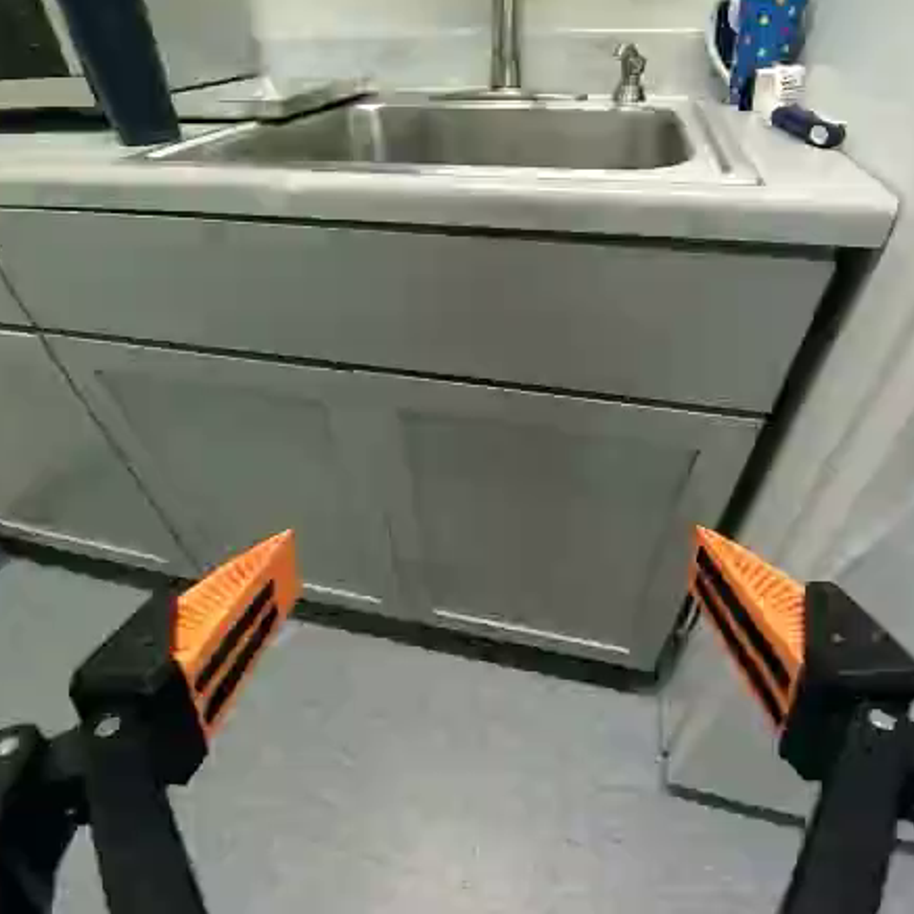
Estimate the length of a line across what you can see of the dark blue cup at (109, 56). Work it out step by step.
Actual span ~ 8.3 cm
Edge pixels: (82, 65), (156, 42)
Apparent span = sqrt((156 - 82)**2 + (65 - 42)**2) = 77 px
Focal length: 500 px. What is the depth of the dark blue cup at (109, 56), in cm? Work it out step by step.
Depth = focal length * actual span / apparent span = 500 * 8.3 / 77 = 53.9 cm
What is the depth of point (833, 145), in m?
0.497
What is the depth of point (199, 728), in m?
0.122
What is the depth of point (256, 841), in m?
0.756
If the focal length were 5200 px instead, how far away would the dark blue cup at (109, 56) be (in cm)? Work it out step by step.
Depth = focal length * actual span / apparent span = 5200 * 8.3 / 77 = 560.5 cm
